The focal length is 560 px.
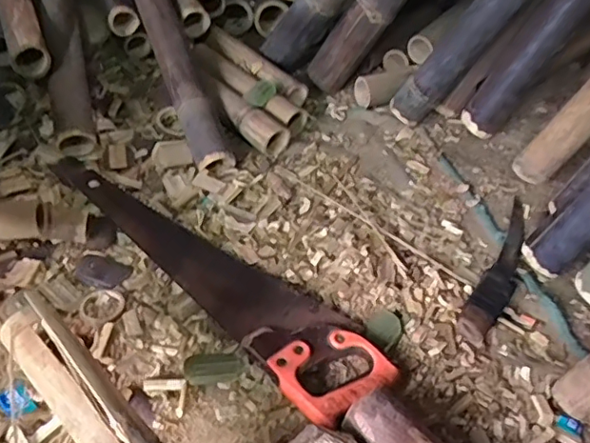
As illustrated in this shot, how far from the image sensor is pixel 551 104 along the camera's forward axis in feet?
3.516

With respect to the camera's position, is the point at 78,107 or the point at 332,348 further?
the point at 78,107

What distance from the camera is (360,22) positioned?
934 mm

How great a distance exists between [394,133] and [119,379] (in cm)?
59.0

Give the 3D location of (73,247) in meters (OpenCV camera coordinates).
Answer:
(-0.288, 0.034, 0.729)

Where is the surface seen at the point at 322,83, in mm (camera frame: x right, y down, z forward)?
(50, -254, 1041)

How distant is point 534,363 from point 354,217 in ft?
0.969

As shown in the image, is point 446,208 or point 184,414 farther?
point 446,208

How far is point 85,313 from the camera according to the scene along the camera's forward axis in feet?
2.151

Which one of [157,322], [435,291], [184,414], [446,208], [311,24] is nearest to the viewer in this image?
[184,414]

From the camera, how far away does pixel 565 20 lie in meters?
0.860

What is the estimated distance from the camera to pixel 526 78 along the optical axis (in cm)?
88.4

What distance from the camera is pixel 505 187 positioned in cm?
88.3

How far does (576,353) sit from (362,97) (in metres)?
0.549

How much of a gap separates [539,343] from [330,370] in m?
0.263

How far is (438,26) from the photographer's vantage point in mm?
986

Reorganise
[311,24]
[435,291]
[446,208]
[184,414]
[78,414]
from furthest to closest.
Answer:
1. [311,24]
2. [446,208]
3. [435,291]
4. [184,414]
5. [78,414]

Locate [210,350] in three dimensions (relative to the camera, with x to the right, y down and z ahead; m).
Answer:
(-0.099, 0.151, 0.655)

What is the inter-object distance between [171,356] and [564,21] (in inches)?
29.53

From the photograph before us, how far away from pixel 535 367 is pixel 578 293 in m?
0.142

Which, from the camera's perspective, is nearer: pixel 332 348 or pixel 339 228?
pixel 332 348

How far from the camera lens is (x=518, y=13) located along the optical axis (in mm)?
795

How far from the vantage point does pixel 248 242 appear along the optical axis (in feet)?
2.490
